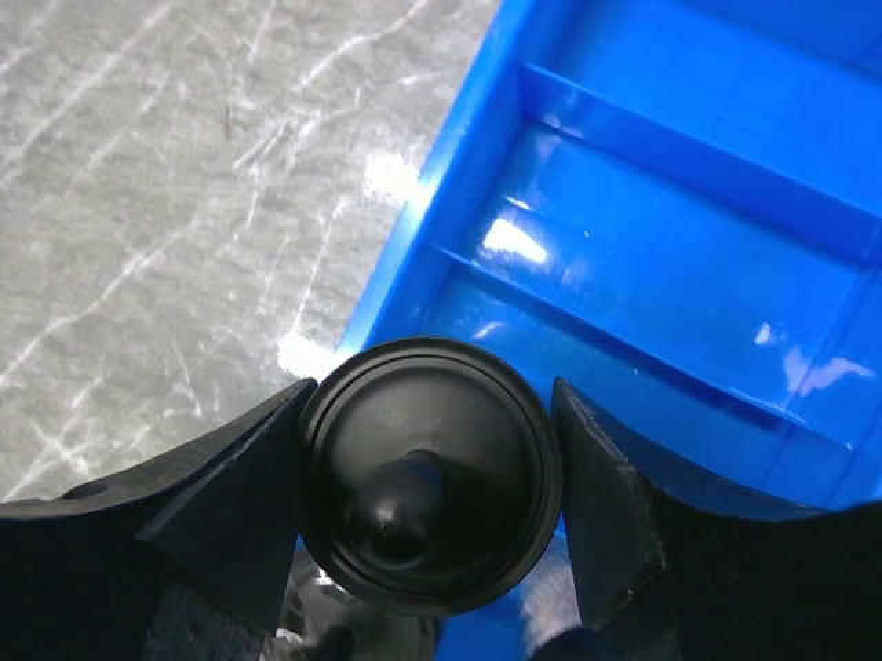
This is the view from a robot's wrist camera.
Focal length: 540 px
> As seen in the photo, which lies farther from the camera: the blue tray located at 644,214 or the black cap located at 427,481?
The blue tray lies farther out.
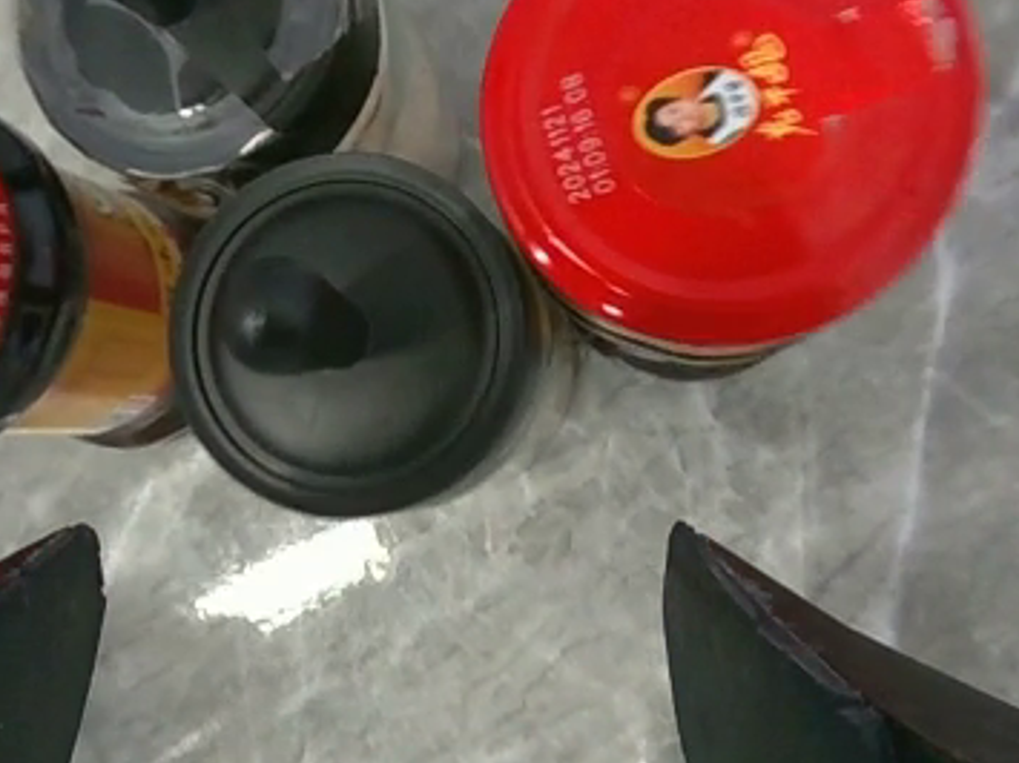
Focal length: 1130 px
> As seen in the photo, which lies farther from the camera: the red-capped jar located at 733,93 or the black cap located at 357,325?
The black cap lies farther out.
